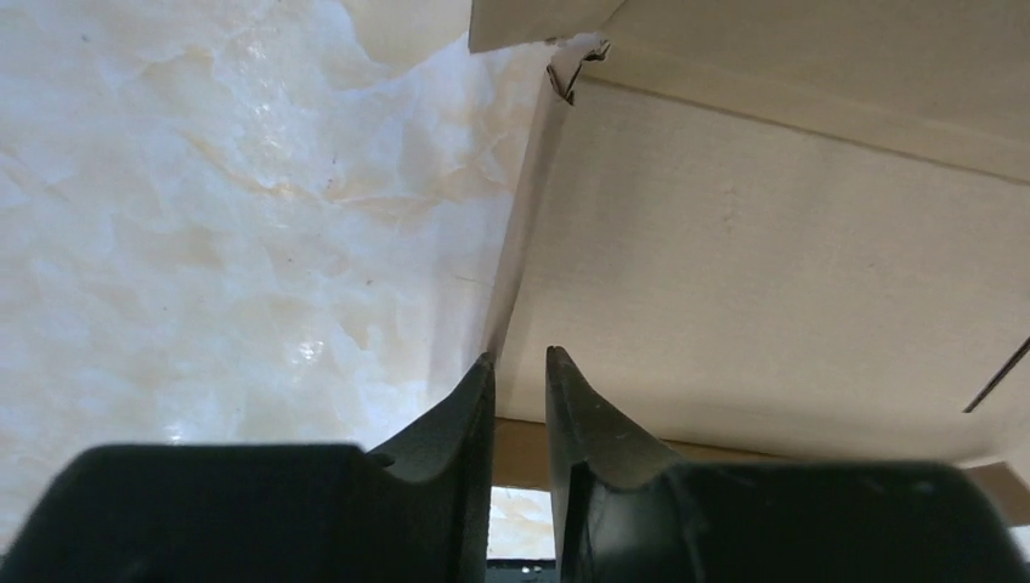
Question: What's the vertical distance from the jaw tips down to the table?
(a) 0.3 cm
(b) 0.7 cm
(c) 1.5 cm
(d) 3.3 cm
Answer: d

